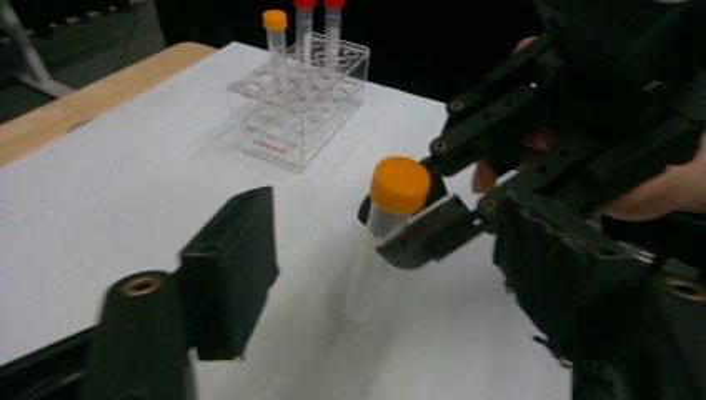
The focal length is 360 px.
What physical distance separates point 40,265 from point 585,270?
34.2 cm

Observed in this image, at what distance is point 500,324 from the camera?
0.881 ft

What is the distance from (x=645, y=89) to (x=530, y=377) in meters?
0.197

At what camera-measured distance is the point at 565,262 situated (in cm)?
6.9

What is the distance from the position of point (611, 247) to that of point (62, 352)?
99 millimetres

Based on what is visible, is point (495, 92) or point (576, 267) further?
point (495, 92)

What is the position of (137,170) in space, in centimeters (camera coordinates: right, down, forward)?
(-20.7, -2.9, 34.4)

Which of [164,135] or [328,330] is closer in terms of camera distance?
[328,330]

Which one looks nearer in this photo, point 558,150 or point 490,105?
point 558,150

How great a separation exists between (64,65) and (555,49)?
2074mm

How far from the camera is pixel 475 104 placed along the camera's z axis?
0.571 ft

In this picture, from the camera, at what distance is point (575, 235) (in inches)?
2.76

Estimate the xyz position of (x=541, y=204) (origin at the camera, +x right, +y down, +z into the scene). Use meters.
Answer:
(0.044, 0.001, 0.083)

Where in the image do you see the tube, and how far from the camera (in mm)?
(398,189), 131 mm

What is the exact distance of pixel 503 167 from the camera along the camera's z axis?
188mm

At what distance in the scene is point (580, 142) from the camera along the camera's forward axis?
0.140 m

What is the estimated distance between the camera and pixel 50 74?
5.077 ft

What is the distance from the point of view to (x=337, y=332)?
0.252m
